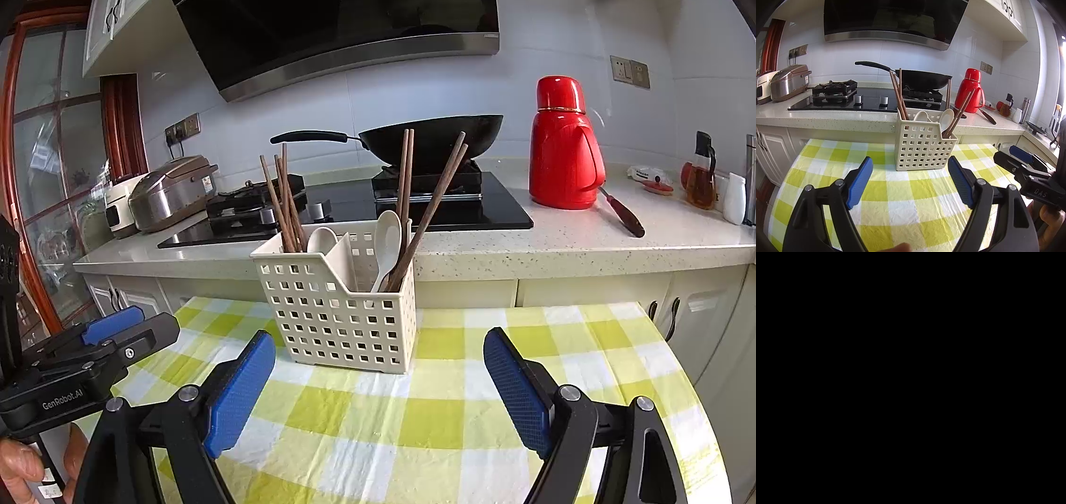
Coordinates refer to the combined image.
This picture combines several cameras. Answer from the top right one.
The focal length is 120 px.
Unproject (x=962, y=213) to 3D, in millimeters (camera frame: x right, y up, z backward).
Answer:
(117, -192, -198)

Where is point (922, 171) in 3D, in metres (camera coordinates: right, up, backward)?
(0.035, -0.121, -0.313)

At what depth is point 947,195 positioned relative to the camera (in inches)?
9.63

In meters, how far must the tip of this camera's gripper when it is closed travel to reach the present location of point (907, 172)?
0.192

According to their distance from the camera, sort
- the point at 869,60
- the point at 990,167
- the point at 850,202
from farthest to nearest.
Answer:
the point at 869,60
the point at 990,167
the point at 850,202

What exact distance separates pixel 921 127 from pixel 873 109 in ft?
0.718

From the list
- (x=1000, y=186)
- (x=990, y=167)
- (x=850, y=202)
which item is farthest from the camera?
(x=990, y=167)

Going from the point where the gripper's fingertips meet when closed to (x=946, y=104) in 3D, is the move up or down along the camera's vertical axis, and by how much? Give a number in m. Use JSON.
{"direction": "up", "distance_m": 0.100}

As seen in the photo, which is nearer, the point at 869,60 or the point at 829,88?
the point at 829,88

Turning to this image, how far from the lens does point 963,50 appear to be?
2.642ft

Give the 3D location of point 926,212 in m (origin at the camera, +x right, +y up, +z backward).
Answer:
(0.033, -0.176, -0.202)

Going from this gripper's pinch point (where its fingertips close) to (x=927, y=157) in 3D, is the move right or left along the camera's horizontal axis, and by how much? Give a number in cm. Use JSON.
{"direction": "right", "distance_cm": 4.4}

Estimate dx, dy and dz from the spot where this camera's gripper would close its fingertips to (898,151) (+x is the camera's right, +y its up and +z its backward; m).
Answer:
(-0.027, -0.020, -0.138)

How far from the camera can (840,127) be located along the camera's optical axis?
32.0 cm

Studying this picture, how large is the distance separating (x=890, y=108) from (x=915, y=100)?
0.175 metres

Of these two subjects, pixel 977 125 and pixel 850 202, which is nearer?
pixel 850 202

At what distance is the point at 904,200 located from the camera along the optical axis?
0.225 meters

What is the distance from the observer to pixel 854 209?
18.0cm

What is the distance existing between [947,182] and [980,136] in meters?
0.309

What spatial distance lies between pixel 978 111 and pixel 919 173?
0.572m

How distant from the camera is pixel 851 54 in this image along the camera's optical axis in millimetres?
689

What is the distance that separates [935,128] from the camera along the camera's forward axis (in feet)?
0.831

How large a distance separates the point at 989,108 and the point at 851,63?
1126 millimetres

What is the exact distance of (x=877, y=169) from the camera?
0.295m

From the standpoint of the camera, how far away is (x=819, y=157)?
27.3cm

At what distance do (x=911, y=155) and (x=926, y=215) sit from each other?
5.75 inches

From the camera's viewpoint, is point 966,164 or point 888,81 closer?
point 966,164
